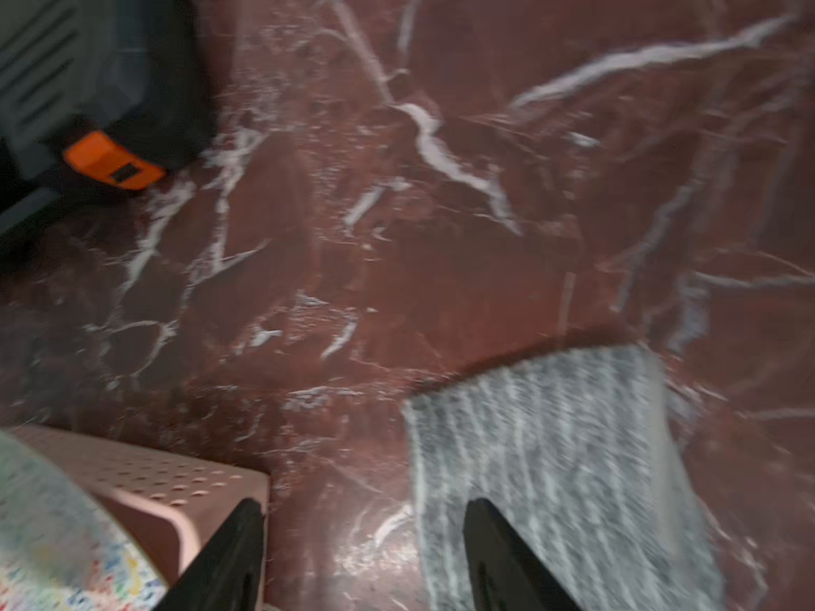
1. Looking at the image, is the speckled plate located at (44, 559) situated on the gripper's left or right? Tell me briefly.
Left, judging by the image.
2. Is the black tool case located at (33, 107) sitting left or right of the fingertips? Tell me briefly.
Left, no doubt.
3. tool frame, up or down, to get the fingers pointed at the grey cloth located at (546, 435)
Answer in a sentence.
Move down.
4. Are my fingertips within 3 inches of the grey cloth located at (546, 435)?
Nope
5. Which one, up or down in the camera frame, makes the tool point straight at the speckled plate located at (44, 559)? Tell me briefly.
Down, as the camera sees it.
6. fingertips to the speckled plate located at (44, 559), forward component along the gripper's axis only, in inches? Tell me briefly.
Approximately 3.3 inches.
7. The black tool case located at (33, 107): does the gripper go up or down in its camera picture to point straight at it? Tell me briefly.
Up.
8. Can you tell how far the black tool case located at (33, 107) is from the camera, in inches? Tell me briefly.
Depth: 9.6 inches.
